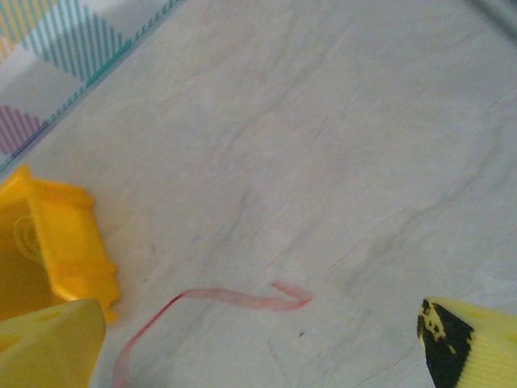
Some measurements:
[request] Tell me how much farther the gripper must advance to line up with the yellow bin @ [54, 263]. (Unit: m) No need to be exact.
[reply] About 0.16 meters along the axis.
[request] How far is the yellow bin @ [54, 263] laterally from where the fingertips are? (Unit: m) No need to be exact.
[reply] Estimate: 0.19 meters left.
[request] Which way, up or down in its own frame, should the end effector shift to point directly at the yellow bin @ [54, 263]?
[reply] It's down.
